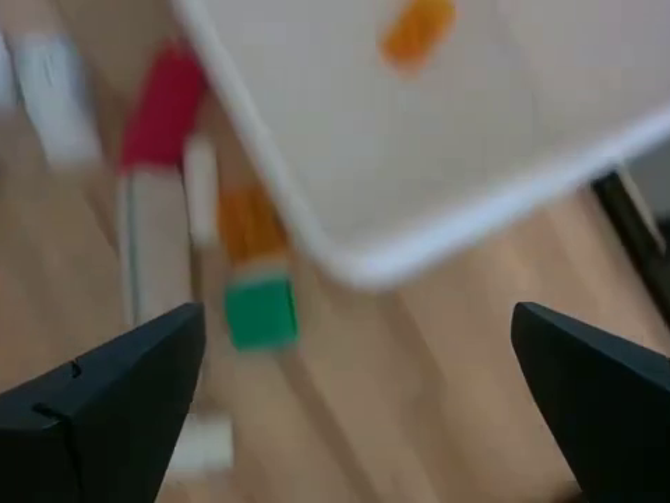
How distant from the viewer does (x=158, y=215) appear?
326 mm

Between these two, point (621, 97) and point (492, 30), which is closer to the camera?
point (621, 97)

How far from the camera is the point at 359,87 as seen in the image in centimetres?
39.6

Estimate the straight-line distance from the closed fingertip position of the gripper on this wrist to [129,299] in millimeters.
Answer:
268

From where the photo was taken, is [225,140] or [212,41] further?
[225,140]

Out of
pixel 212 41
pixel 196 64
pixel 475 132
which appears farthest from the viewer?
pixel 475 132

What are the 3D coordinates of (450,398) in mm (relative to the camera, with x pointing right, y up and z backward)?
(103, -132, -408)

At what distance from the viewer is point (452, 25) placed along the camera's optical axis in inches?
16.16

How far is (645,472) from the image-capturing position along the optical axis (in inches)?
2.79

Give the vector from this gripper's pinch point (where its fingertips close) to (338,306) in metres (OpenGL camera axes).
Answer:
(-0.006, -0.029, -0.285)

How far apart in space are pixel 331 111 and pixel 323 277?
5.61 inches

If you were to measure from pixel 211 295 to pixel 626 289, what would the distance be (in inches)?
15.28

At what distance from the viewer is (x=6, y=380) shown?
35.5cm

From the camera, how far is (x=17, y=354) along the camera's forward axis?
357 mm

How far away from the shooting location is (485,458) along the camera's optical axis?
16.32 inches

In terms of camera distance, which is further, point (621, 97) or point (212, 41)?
point (621, 97)

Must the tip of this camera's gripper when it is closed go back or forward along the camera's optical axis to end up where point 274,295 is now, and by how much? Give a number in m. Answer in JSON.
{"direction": "forward", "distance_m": 0.233}

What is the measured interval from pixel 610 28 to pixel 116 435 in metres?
0.409

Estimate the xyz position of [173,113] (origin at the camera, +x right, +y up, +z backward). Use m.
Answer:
(-0.123, 0.105, -0.344)

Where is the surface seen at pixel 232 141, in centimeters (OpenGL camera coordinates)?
(-8.7, 9.3, -38.7)

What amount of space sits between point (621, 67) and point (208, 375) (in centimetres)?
40.9

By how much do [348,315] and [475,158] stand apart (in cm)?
18.1

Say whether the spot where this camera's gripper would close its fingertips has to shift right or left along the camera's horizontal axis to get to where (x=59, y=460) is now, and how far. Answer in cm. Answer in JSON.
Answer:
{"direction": "left", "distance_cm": 4.4}

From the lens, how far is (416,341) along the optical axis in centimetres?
40.3

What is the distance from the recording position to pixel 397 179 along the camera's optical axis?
39.9 cm

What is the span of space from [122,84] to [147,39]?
0.143 feet

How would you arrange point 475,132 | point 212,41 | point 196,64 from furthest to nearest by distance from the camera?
1. point 475,132
2. point 196,64
3. point 212,41
